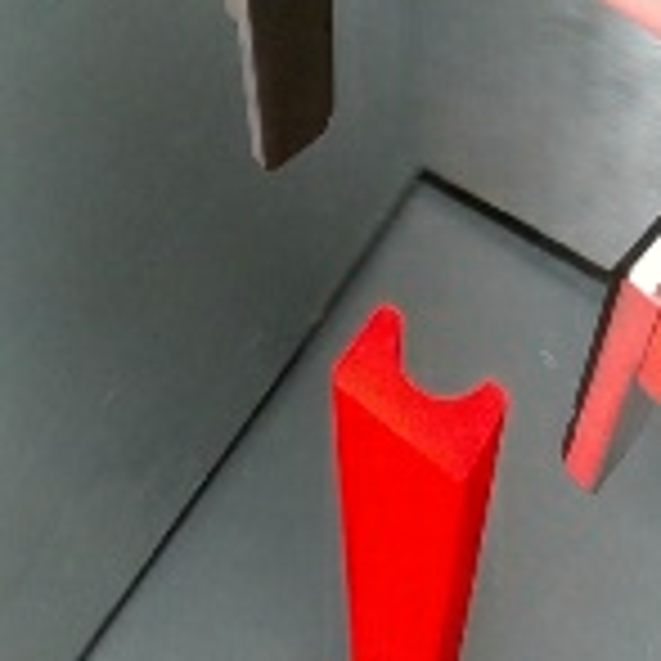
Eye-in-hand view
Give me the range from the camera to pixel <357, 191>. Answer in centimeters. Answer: 39.5 cm.
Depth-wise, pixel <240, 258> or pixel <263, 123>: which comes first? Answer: Pixel <263, 123>.
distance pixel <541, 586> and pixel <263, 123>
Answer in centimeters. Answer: 22.0 cm.
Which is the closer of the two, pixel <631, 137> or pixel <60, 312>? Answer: Pixel <60, 312>.
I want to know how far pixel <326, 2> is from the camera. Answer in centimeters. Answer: 13.7 cm.
